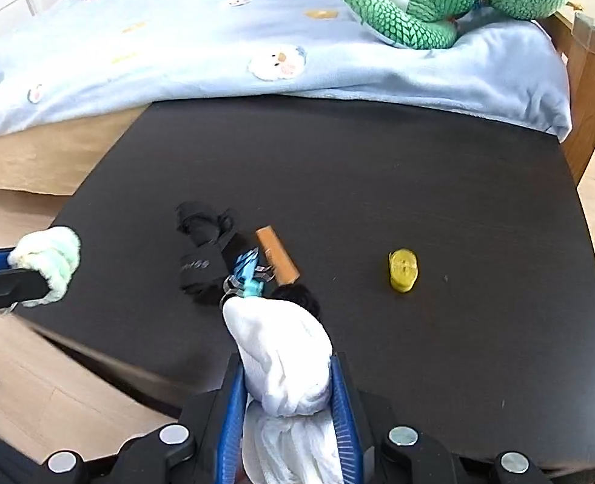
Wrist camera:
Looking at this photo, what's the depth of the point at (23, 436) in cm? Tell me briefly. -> Maybe 57.9cm.
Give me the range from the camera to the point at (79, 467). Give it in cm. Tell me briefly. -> 5.7cm or so.
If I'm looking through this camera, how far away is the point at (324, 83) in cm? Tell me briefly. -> Depth: 45.7cm.
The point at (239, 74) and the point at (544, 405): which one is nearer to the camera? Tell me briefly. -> The point at (544, 405), by the look of it.
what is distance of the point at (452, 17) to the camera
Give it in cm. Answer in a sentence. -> The point at (452, 17) sits about 47.5cm away.
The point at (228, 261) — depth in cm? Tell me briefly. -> Depth: 31.5cm.
